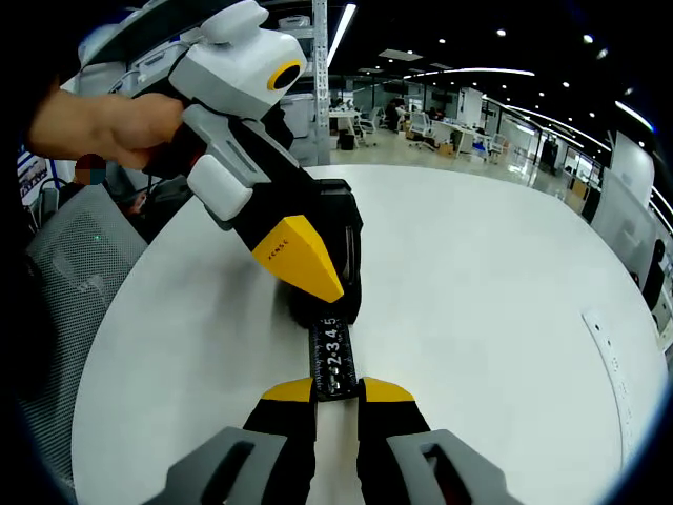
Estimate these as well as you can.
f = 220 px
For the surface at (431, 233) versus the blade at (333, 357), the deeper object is the surface at (431, 233).
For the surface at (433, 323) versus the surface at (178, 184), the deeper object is the surface at (178, 184).
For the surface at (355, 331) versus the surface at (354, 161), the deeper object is the surface at (354, 161).
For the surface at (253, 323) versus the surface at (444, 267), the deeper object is the surface at (444, 267).
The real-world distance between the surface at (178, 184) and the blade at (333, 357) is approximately 49.0 inches.
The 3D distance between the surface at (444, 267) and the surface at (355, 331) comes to 4.5 inches.
